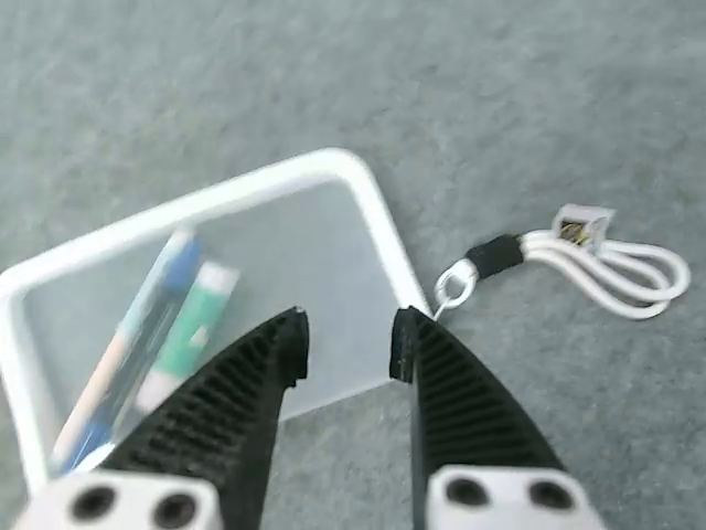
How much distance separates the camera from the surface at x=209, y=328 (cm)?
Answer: about 25.5cm
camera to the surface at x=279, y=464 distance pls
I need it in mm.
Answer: about 264mm
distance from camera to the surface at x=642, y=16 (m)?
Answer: about 0.269m
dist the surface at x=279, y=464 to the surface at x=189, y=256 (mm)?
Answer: about 119mm
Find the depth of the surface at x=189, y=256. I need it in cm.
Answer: about 26.5cm
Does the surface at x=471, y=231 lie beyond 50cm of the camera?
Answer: no
